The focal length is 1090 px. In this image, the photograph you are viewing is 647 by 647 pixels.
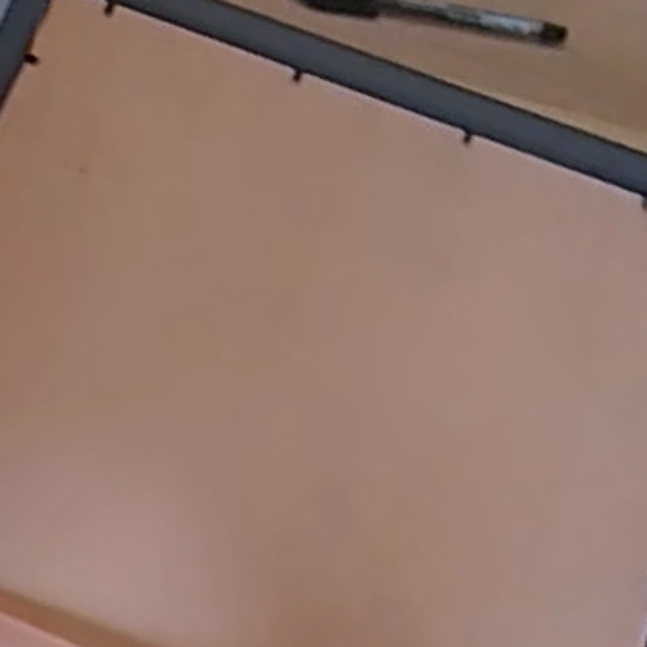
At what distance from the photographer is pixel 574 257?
20.22 inches

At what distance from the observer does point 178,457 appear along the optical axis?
0.510 metres

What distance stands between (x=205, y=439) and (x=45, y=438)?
73 millimetres

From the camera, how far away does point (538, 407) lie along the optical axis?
51.1cm

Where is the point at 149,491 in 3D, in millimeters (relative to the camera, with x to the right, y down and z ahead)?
(-80, 76, 505)

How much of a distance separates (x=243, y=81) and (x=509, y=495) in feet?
0.747

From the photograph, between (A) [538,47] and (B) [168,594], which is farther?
(A) [538,47]

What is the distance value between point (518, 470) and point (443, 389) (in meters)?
0.048

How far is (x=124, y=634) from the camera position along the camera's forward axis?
484 millimetres

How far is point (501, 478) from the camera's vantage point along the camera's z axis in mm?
507

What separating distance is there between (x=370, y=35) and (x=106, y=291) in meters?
0.188

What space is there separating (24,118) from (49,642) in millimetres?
234

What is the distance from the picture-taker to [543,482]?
505 millimetres

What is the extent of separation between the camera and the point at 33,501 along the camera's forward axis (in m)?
0.496

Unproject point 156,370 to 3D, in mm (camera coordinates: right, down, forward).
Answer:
(-79, 22, 516)

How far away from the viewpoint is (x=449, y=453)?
51.0cm

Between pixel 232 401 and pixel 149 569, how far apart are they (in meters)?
0.082

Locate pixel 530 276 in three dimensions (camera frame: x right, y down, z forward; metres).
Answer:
(0.097, -0.023, 0.515)

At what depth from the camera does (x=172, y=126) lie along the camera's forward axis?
0.512m
